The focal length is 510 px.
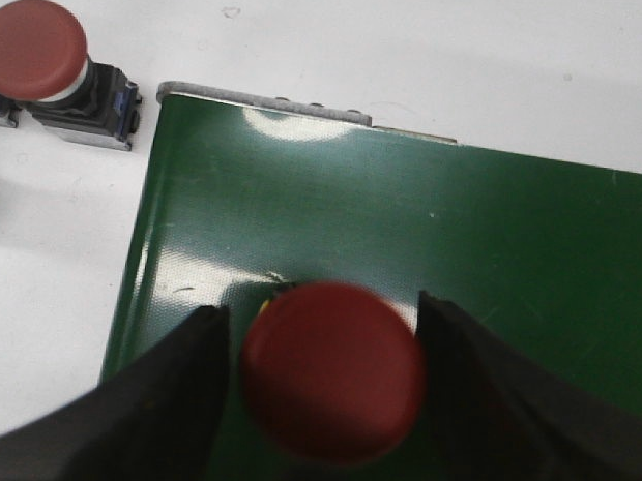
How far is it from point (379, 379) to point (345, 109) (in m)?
0.186

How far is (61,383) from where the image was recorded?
0.782ft

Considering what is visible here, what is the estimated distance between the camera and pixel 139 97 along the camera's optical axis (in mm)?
253

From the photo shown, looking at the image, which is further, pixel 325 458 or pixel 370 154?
pixel 370 154

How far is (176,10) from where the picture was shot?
0.263m

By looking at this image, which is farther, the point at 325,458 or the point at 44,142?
the point at 44,142

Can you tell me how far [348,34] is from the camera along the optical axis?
0.874 feet

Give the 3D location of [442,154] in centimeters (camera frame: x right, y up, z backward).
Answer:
(4.5, 3.2, -18.7)

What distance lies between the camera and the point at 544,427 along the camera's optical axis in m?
0.076

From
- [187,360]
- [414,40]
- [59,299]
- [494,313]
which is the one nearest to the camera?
[187,360]

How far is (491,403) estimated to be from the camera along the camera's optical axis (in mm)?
89

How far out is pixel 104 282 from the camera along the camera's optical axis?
0.802 feet

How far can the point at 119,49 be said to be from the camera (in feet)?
0.849

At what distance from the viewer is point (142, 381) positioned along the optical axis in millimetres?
86

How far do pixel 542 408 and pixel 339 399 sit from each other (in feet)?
0.124

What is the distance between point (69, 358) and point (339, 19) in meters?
0.215

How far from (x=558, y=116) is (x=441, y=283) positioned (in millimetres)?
144

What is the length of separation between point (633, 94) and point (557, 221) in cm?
13.7

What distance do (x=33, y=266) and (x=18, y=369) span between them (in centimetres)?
4.7

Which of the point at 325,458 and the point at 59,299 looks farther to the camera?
the point at 59,299

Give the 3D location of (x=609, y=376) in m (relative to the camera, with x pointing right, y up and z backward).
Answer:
(0.101, -0.047, -0.181)

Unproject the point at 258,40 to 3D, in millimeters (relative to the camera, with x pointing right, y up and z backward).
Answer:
(-33, 105, -264)

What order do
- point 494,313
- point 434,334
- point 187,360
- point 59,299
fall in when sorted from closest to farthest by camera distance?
1. point 187,360
2. point 434,334
3. point 494,313
4. point 59,299
